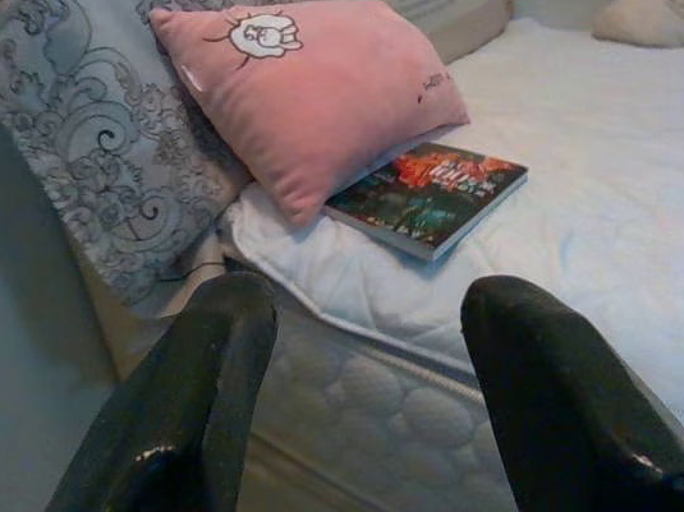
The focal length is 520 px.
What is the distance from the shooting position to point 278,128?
0.508 metres

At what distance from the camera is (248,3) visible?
0.648 meters

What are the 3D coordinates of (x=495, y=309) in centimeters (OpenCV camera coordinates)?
(2.7, 0.9, 9.1)

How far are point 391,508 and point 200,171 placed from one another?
1.400 ft

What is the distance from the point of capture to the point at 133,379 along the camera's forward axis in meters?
0.067

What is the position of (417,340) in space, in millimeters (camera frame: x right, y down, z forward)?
(69, 78, 480)

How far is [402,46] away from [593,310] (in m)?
0.388

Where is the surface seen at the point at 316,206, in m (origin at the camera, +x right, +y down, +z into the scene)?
(-0.026, -0.050, 0.526)

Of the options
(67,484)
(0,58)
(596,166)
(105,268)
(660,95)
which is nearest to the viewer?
(67,484)

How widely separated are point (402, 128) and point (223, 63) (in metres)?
0.219

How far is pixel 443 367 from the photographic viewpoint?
0.474 meters

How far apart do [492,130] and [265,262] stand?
401mm

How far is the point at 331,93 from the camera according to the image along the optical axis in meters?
0.535

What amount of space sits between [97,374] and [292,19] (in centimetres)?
56.5

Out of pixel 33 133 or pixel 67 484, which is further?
pixel 33 133

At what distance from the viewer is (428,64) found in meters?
0.660

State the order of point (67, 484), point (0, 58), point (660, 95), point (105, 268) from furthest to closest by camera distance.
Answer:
1. point (660, 95)
2. point (105, 268)
3. point (0, 58)
4. point (67, 484)

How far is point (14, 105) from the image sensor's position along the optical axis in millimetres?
434

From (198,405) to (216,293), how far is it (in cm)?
2.9

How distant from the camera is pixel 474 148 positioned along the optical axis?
681mm

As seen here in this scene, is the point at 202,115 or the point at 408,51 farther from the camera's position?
the point at 408,51

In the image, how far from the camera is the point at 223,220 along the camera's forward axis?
0.559m
